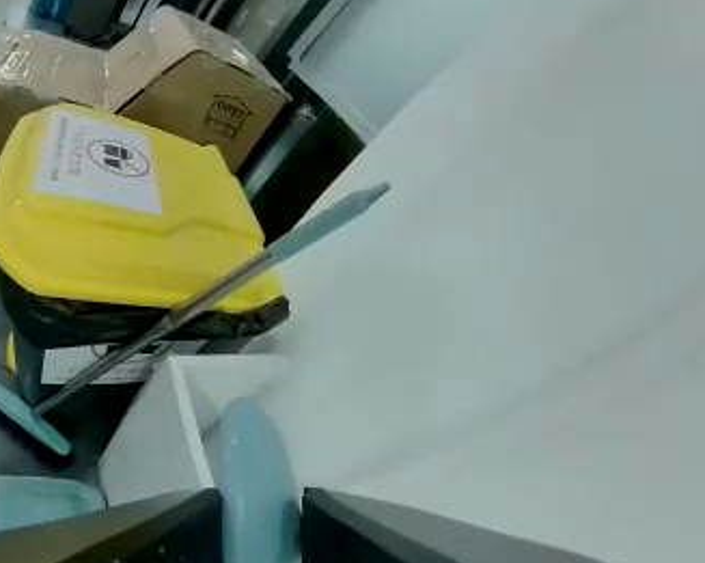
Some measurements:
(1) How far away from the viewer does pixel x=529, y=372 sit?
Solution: 30 centimeters.
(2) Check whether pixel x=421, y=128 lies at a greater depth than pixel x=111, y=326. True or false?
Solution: True.
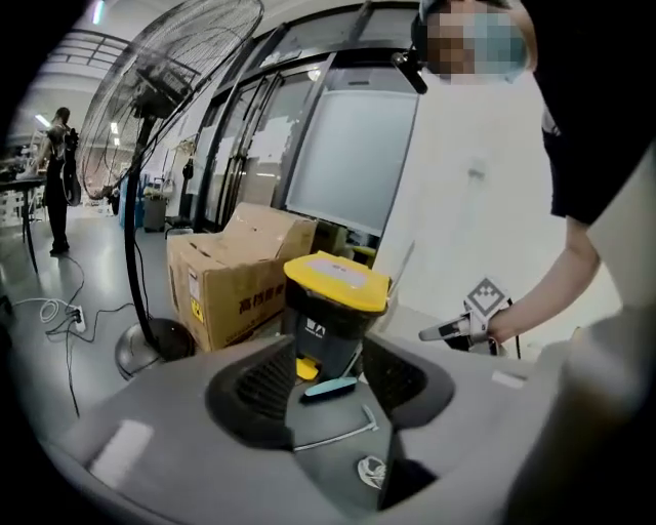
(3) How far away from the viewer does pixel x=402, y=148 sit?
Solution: 90 centimeters.
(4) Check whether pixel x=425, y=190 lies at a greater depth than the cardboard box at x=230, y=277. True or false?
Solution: True.
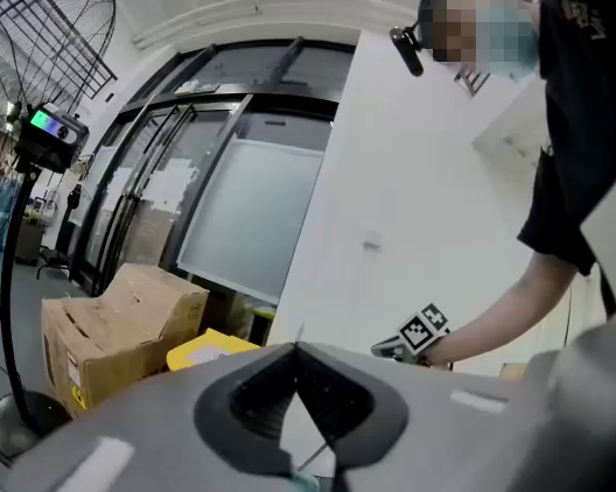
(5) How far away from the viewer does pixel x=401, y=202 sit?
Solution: 95 centimeters.
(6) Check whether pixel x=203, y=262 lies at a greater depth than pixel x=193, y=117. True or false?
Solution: False.
